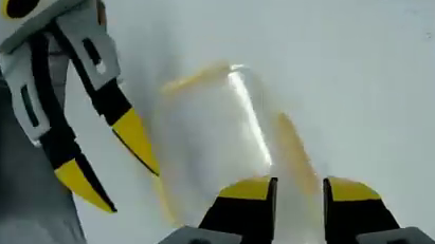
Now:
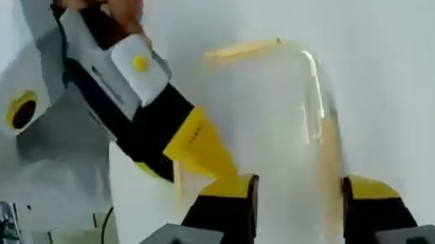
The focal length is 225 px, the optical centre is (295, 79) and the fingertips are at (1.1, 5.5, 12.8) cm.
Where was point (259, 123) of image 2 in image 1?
[222, 142]
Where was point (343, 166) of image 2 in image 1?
[307, 167]
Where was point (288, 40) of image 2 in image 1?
[230, 61]
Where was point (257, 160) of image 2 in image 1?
[229, 175]
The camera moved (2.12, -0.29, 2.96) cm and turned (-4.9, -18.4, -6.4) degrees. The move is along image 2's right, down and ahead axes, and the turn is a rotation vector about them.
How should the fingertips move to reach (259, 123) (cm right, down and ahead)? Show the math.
Match in image 1: (222, 142)
Lens distortion: too large to triangulate
Depth ≈ 21.4 cm
Right of the camera = (x - centre x) · depth / focal length = (259 - 295) · 21.4 / 225 = -3.4 cm
Down from the camera = (y - centre y) · depth / focal length = (123 - 79) · 21.4 / 225 = 4.2 cm
From the fingertips = (right, down, depth) - fingertips = (-3.4, 4.2, 21.4) - (1.1, 5.5, 12.8) = (-4.5, -1.3, 8.6) cm
If I closed now, would that point be between the fingertips? no
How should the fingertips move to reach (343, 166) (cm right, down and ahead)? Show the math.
Match in image 1: (307, 167)
Lens distortion: too large to triangulate
Depth ≈ 18.4 cm
Right of the camera ≈ 4.2 cm
Down from the camera ≈ 7.6 cm
From the fingertips = (right, down, depth) - fingertips = (4.2, 7.6, 18.4) - (1.1, 5.5, 12.8) = (3.1, 2.1, 5.6) cm
If I closed now, would that point be between the fingertips? no
